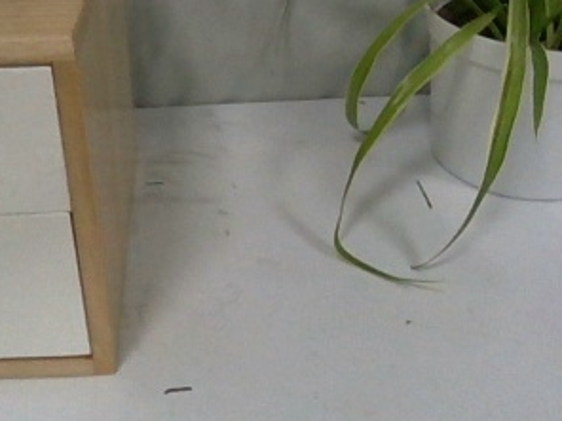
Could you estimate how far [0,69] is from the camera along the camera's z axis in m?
0.32

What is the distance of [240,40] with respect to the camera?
0.69m

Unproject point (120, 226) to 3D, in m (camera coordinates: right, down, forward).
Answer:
(-0.105, 0.011, 0.489)

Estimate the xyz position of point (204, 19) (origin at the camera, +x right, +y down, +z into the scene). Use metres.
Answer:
(-0.069, -0.172, 0.667)

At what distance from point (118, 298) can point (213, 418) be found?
96mm

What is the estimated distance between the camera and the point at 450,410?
44.7 cm

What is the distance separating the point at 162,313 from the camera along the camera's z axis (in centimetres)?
49.7

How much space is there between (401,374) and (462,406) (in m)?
0.04

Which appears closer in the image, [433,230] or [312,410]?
[312,410]

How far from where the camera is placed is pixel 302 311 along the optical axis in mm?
506

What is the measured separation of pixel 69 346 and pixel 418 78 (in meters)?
0.29

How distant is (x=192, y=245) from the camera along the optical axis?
1.825 ft

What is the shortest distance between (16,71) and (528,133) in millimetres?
388

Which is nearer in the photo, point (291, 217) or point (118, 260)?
point (118, 260)

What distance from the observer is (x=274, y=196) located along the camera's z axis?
2.003ft

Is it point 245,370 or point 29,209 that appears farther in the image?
point 245,370

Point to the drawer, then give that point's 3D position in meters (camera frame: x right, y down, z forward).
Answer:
(4, 128), at (-0.127, -0.038, 0.335)

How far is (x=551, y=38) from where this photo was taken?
597mm
